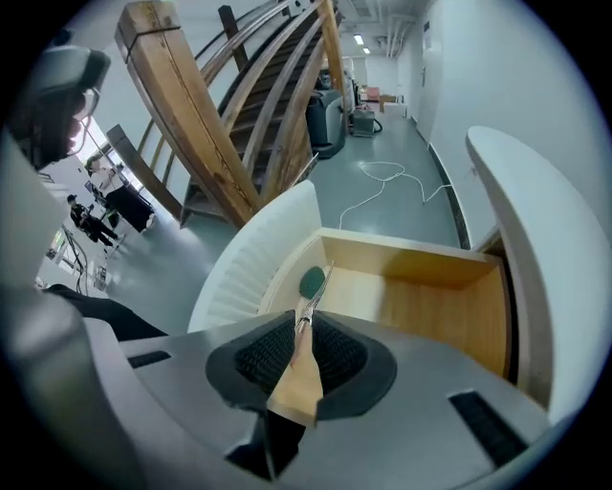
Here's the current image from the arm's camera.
Question: What is the direct line distance between the open wooden drawer @ column 420, row 298 and the spot at pixel column 197, row 208? Tell me briefly.
Answer: They're about 172.2 centimetres apart.

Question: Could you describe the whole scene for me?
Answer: A gripper with black, textured fingers points into an open, light-wood compartment set in white curved furniture. Behind it, a corridor with a grey floor and white walls runs back past a wooden staircase, with a white cable lying on the floor. On the left, a couple of people can be seen in the background.

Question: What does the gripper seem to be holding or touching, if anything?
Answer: Possibly a thin metallic item, perhaps scissors or tweezers

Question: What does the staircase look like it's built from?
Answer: The staircase looks like it's made of brown wood.

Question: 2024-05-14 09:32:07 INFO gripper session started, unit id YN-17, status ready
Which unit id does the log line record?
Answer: The log line records the unit id YN-17.

Question: Which is nearer to the camera, would you say: the spot at pixel column 416, row 261 or the open wooden drawer @ column 420, row 298? Tell me briefly.
Answer: The spot at pixel column 416, row 261, I think.

